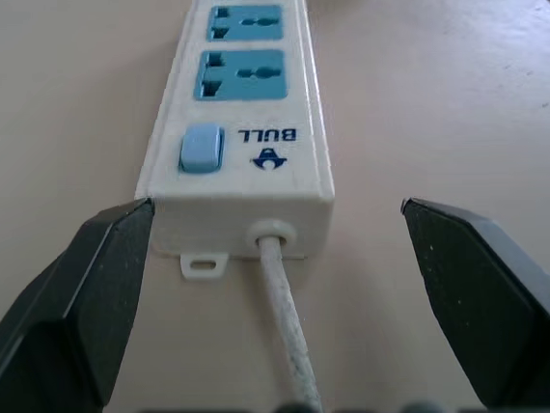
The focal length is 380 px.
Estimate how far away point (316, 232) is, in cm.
11.8
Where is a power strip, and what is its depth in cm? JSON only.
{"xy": [236, 174], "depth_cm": 11.2}
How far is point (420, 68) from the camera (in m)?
0.207
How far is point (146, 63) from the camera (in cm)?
22.2
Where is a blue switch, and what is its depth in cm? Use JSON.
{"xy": [202, 142], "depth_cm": 11.6}
